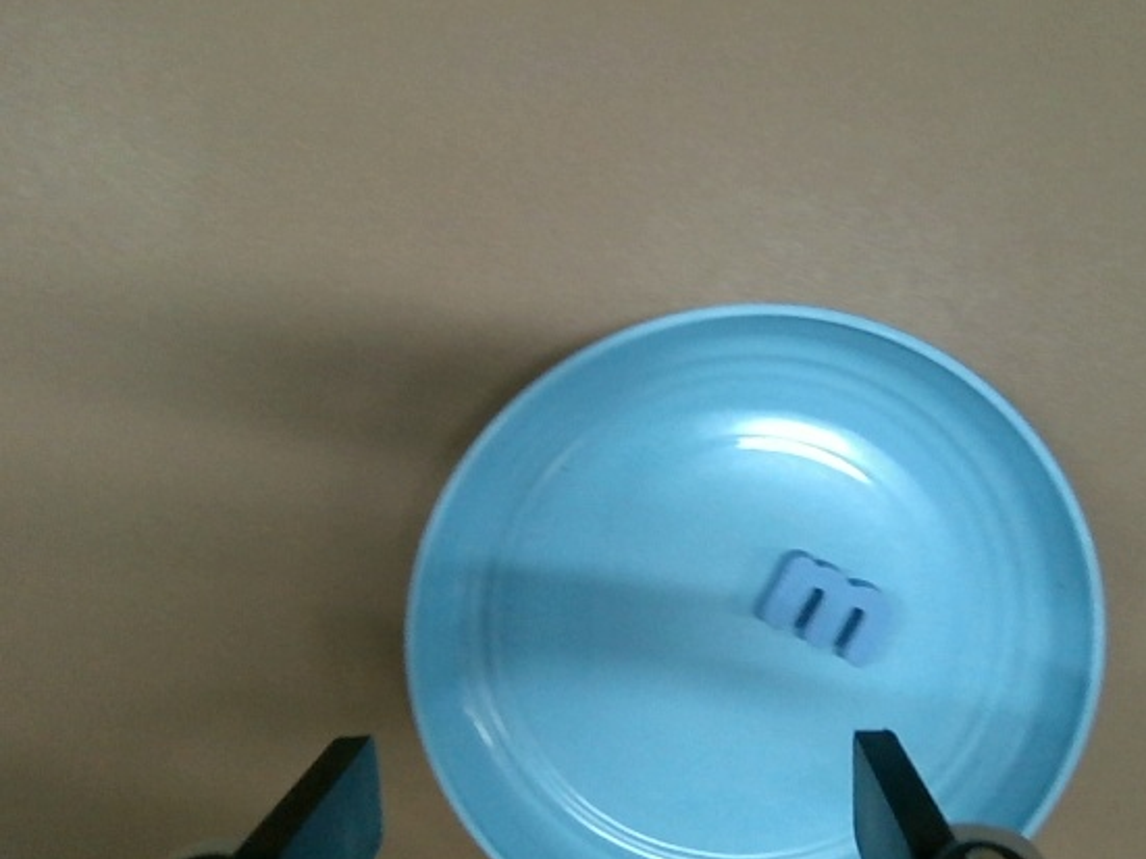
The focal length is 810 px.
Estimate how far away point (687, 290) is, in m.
0.235
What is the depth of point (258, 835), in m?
0.115
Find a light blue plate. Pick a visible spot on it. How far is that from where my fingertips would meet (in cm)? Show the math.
Where the fingertips would meet: at (616, 743), depth ≈ 16.4 cm
Light blue plate: at (541, 573), depth ≈ 24.0 cm
Forward = object depth − fingertip depth = 24.0 − 16.4 = 7.6 cm
Right of the fingertips ≈ -2.7 cm
Down from the fingertips ≈ -2.3 cm
Total distance = √(forward² + right² + down²) = √(7.6² + (-2.7)² + (-2.3)²) = 8.4 cm
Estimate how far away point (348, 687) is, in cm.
25.0
